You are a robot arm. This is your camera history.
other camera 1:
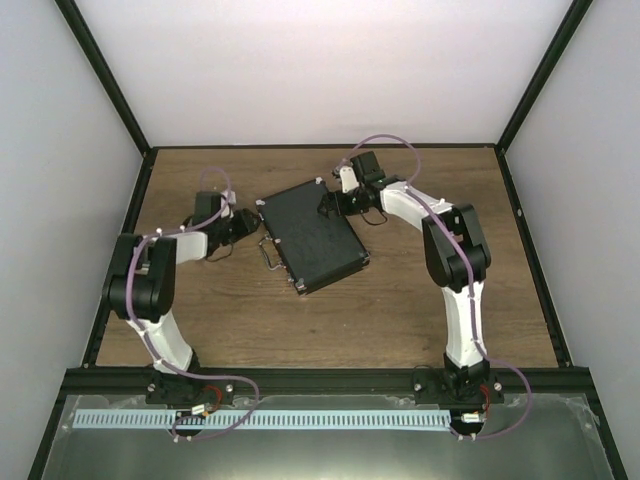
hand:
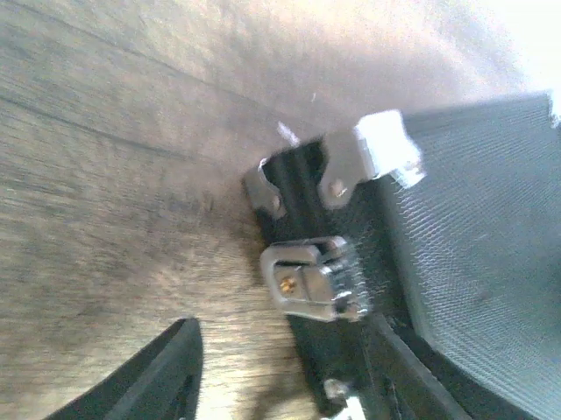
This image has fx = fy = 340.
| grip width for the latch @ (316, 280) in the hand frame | 26 millimetres |
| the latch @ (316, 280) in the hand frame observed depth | 103 millimetres |
